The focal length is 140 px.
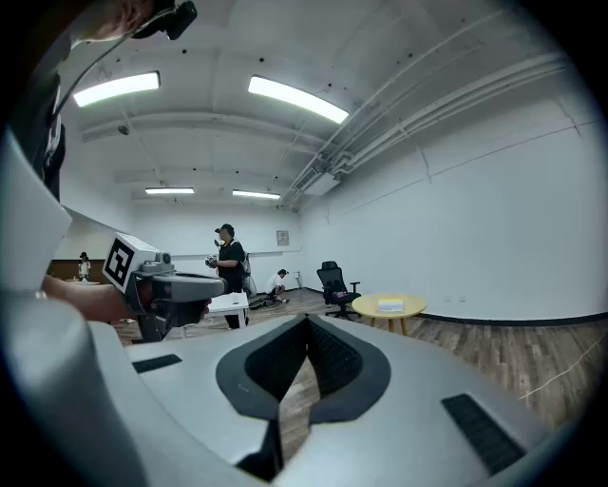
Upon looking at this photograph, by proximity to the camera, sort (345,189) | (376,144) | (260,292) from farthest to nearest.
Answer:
(260,292) → (345,189) → (376,144)

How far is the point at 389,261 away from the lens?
93.94 inches

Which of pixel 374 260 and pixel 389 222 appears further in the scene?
pixel 374 260

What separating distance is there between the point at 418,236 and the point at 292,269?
4.039 meters

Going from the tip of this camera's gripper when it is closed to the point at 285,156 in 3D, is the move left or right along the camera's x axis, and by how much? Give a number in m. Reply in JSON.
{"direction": "left", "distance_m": 0.461}

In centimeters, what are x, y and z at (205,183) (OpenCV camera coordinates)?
(-268.3, -165.5, 316.2)

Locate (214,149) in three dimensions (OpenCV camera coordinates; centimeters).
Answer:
(-190.3, -196.4, 231.8)

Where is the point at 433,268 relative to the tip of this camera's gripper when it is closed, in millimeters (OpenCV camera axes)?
(1876, 287, 1599)

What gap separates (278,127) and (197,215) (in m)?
3.627

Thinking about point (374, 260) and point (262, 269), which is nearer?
point (374, 260)

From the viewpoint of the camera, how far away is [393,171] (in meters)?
2.185

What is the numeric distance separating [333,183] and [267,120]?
6.364 ft

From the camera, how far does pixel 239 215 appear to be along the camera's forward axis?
4469mm

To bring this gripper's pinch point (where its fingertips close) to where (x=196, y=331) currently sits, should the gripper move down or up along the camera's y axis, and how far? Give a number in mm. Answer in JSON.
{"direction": "down", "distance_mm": 1441}

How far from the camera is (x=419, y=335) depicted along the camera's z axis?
1.397 metres

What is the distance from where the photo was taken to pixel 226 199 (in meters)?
4.091

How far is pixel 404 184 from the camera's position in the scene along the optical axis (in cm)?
205.4

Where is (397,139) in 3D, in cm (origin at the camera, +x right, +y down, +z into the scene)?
(137.6, -161.9, 167.7)

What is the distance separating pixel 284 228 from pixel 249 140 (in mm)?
3162

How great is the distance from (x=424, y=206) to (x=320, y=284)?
10.996 feet

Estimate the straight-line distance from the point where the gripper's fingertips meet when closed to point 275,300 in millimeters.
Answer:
3946

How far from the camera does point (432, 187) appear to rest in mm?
1652

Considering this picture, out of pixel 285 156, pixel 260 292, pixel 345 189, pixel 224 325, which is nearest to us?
pixel 224 325

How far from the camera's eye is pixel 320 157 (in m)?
2.235

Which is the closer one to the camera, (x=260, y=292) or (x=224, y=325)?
(x=224, y=325)

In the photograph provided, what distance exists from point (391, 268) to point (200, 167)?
467.6 centimetres

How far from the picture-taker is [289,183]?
4039 mm
